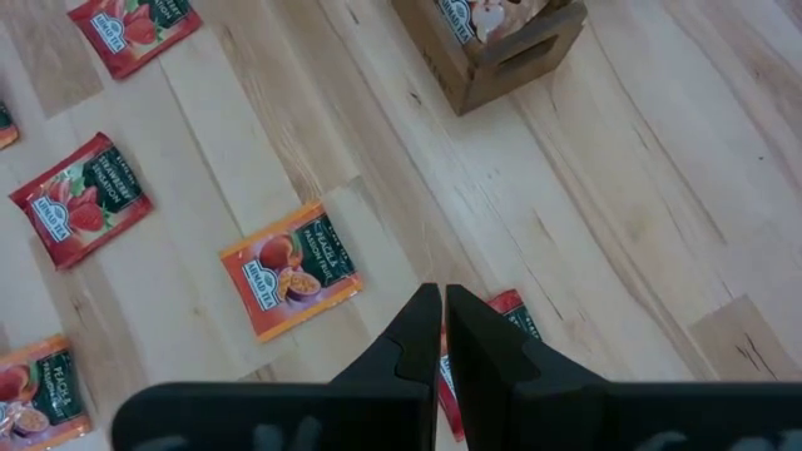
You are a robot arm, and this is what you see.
Jaw opening for the red tea packet near (84, 201)? A rough figure will do. Tell me briefly.
The red tea packet near (84, 201) is roughly 7 cm across.
Before the grasp: does the dark green label near (57, 400) fit within a 1 cm grip aperture? Return a boolean.
false
Could you tell me how long the dark green label near (57, 400) is in the real world? A rough figure will do. Tell me briefly.
From one end to the other, the dark green label near (57, 400) is roughly 4 cm.
Quick one: depth of the wooden box near (480, 69)? A rough figure will do. Tell me briefly.
The range from the camera to the wooden box near (480, 69) is 22 cm.
